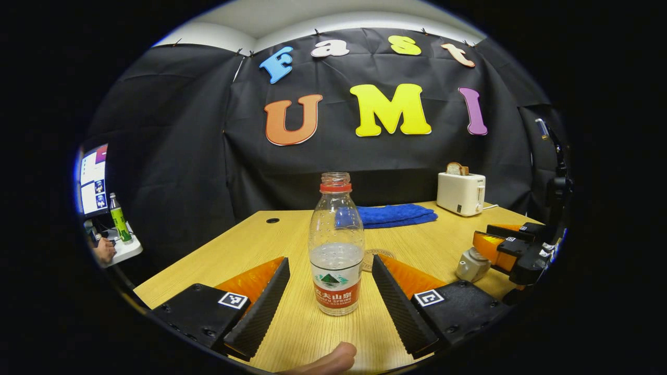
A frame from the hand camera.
Pixel <386, 200> or the wooden table seen at <250, 250>: which one is nearer the camera?

The wooden table seen at <250, 250> is the nearer one.

Which is at a greater distance from the camera, pixel <408, 129> or pixel <466, 246>?

Pixel <408, 129> is deeper.

Where along the depth axis is pixel <276, 103>, counting from the camera? Answer in meters.

Estimated at 0.696 m.

I want to know how far pixel <276, 103> is from pixel <329, 194>. Answer in meters.

Straight line: 0.793 m.

Which object, pixel <365, 307> or pixel <422, 184>, has more distance to the camera?

I think pixel <422, 184>.

